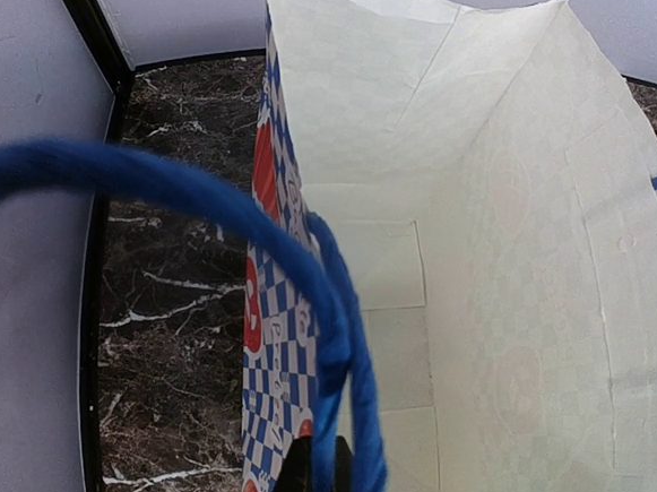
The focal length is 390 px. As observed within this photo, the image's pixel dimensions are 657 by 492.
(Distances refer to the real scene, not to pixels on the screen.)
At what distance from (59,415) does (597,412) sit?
1.470ft

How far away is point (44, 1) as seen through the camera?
11.55 inches

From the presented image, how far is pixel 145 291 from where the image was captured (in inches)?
14.22

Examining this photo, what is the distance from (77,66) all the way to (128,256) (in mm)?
267

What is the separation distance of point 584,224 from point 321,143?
158 mm

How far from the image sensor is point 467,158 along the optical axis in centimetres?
26.2

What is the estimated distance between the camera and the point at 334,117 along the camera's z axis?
0.21 meters

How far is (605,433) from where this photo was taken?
127 mm

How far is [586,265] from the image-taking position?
15.8cm

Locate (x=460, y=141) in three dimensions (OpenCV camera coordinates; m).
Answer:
(0.090, -0.070, 0.248)

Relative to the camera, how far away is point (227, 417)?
0.32 meters

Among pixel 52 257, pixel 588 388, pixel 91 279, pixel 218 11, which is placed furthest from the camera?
pixel 218 11

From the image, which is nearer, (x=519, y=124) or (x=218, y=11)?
(x=519, y=124)

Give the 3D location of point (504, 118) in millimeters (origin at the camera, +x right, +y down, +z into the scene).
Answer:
(108, -78, 212)

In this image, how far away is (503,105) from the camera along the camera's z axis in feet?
0.69

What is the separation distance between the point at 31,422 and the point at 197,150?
0.34 metres

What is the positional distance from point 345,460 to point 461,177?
0.24 metres

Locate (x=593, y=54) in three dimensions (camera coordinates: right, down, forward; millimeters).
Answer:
(127, -90, 140)

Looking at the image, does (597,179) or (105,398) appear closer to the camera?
(597,179)

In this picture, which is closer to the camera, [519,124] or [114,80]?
[519,124]

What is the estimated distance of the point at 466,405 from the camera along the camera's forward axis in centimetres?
27.5

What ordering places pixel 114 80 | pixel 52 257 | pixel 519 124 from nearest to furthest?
1. pixel 519 124
2. pixel 52 257
3. pixel 114 80

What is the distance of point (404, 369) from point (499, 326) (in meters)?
0.13
